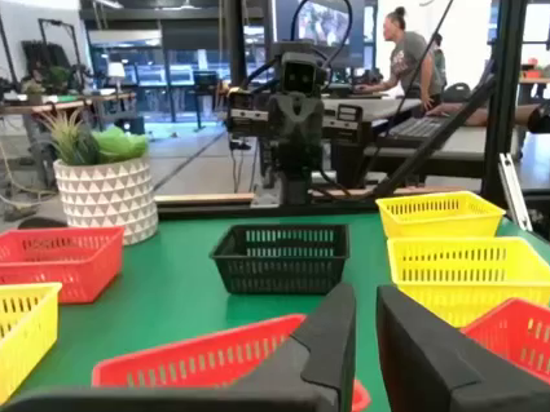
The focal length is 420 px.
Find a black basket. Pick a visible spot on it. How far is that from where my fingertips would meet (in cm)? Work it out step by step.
Where the fingertips would meet: at (363, 306), depth ≈ 11.0 cm
Black basket: at (278, 260), depth ≈ 46.3 cm
Forward = object depth − fingertip depth = 46.3 − 11.0 = 35.3 cm
Right of the fingertips ≈ -6.0 cm
Down from the fingertips ≈ 1.0 cm
Straight-line distance = √(forward² + right² + down²) = √(35.3² + (-6.0)² + 1.0²) = 35.8 cm
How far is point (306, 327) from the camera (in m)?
0.080
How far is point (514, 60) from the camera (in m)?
0.687
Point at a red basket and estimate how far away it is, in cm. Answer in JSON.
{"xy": [71, 247], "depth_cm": 53.4}
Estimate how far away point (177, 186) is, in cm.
387.0
